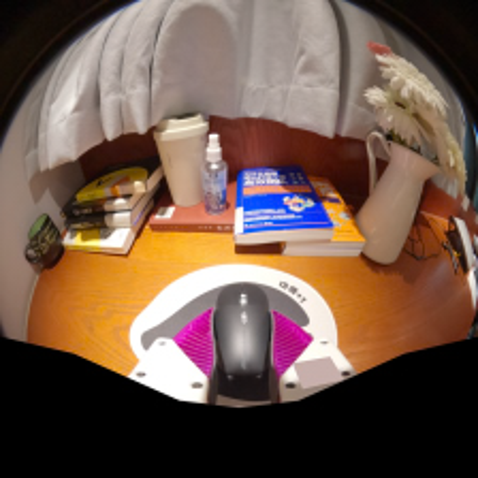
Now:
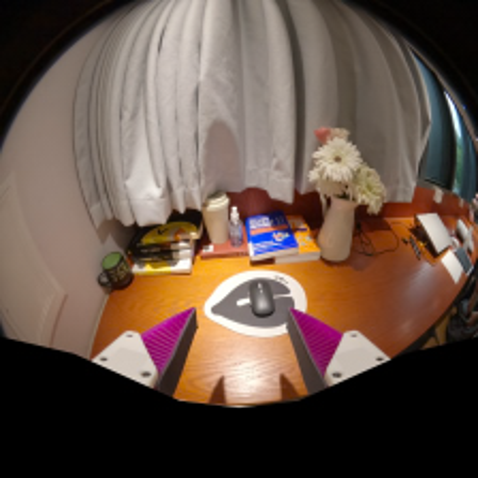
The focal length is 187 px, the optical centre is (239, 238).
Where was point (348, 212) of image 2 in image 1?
[418, 181]
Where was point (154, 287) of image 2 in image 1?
[79, 271]
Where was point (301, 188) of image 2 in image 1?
[343, 127]
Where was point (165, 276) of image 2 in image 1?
[95, 255]
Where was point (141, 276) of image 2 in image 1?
[71, 251]
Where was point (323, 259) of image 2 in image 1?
[365, 256]
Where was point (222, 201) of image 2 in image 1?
[193, 124]
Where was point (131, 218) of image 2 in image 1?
[45, 158]
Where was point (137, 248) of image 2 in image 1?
[71, 209]
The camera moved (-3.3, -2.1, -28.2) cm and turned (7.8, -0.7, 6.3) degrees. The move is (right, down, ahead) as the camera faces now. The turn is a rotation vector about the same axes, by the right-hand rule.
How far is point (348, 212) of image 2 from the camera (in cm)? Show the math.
In image 1: (418, 181)
Lens distortion: too large to triangulate
Depth ≈ 46.0 cm
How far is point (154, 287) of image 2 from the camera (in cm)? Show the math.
In image 1: (79, 271)
Lens distortion: too large to triangulate
Depth ≈ 52.2 cm
